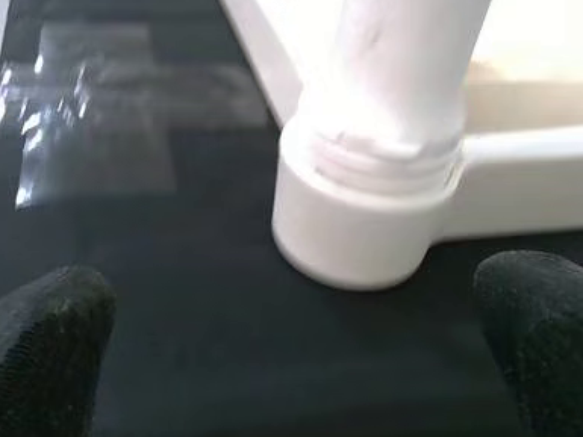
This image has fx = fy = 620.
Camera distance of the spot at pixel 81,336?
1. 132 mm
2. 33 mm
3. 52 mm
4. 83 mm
4
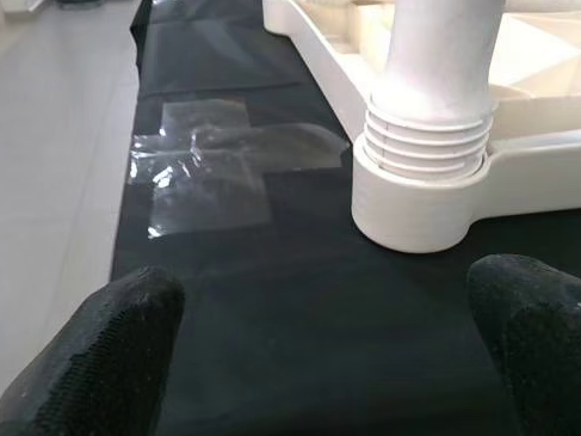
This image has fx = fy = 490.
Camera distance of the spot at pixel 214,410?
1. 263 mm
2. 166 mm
2
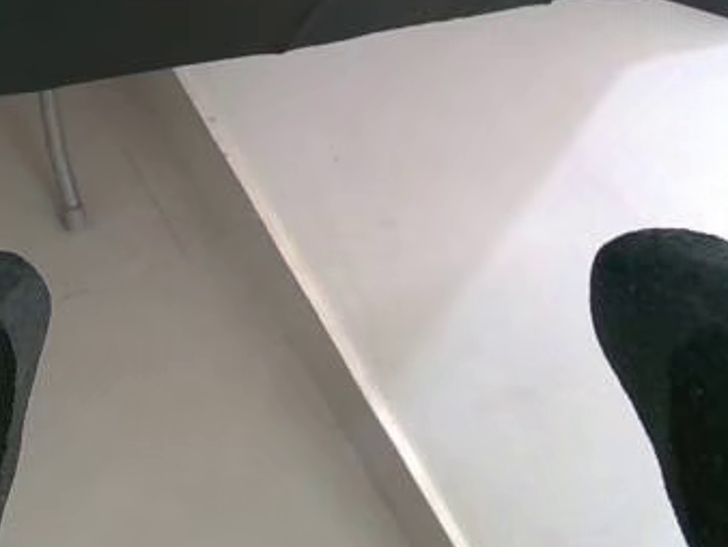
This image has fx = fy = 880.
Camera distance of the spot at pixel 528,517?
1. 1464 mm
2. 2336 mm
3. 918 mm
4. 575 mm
3
